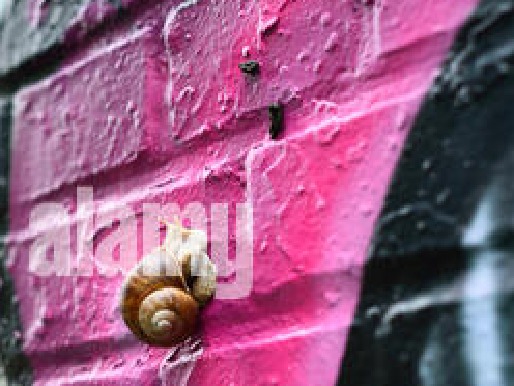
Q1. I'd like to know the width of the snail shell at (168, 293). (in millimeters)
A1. 30 millimeters

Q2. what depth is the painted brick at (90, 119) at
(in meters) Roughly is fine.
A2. 0.79 meters

